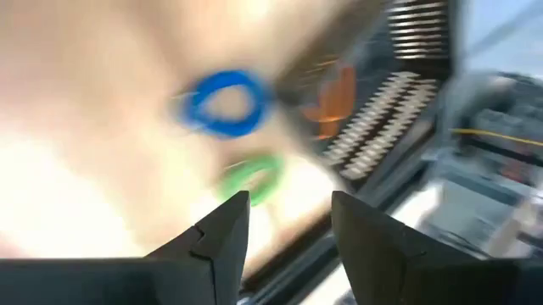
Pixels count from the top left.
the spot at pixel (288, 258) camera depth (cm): 27.8
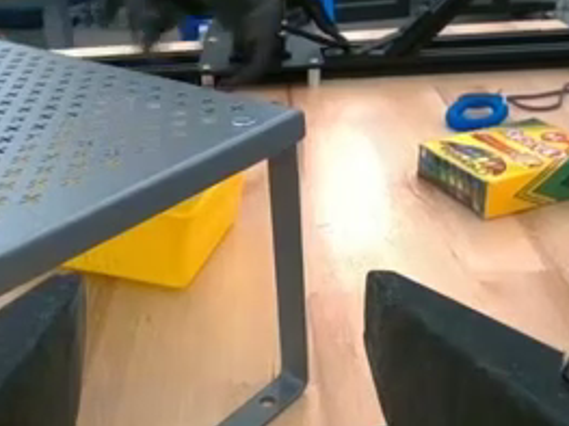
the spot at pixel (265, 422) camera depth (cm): 31.3
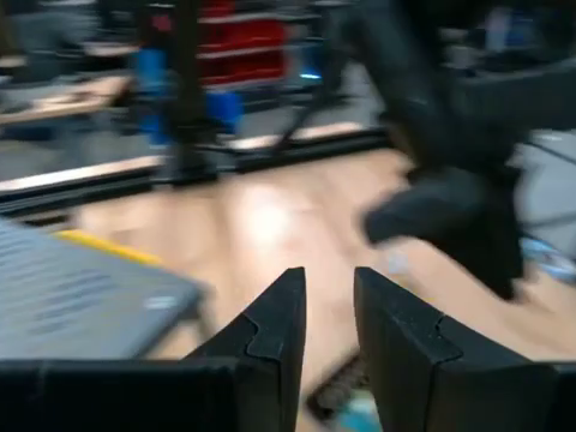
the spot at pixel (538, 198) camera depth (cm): 212.6
